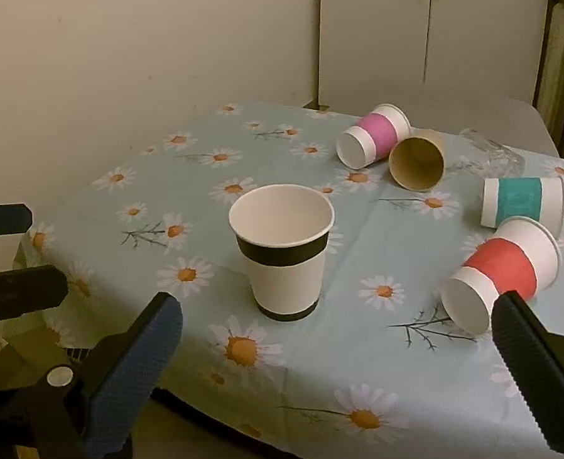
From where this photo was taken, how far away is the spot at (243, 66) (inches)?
about 49.3 inches
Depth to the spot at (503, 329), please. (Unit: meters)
about 0.098 meters
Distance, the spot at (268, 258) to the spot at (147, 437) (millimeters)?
about 556 millimeters
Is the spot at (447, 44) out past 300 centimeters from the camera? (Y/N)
N
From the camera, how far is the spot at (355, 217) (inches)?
about 16.5 inches
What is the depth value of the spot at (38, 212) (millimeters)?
about 718 millimeters
